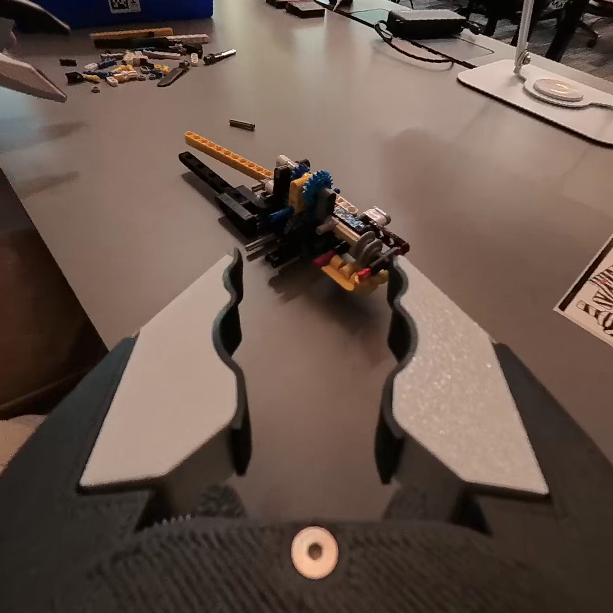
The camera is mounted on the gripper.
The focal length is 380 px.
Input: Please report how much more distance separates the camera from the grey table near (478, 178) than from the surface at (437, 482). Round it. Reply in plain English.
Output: That's about 28 centimetres.
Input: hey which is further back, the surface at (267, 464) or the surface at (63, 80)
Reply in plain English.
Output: The surface at (63, 80) sits farther back.
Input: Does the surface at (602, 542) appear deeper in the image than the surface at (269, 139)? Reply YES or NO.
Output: NO
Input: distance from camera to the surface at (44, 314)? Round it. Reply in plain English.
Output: Approximately 30 centimetres.
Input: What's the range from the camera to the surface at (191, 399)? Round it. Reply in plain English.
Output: It's about 8 centimetres away.
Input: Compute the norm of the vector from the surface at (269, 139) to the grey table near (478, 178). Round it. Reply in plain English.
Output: approx 20 centimetres
